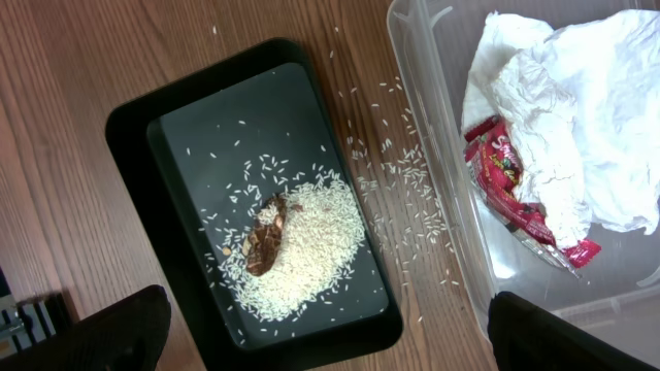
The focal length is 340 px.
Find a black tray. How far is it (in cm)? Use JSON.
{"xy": [258, 89], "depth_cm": 29.6}
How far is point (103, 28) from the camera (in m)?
0.31
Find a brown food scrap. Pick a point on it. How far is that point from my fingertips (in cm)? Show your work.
Where the fingertips would meet: at (328, 305), depth: about 9.5 cm
Brown food scrap: at (264, 238), depth: about 29.4 cm
Ahead = object depth - fingertip depth = 29.4 - 9.5 = 19.9 cm
Right of the fingertips: about -5.8 cm
Down from the fingertips: about 1.1 cm
Straight-line distance = sqrt(ahead^2 + right^2 + down^2) = sqrt(19.9^2 + (-5.8)^2 + 1.1^2) = 20.8 cm
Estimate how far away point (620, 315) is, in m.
0.29
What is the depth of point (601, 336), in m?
0.30
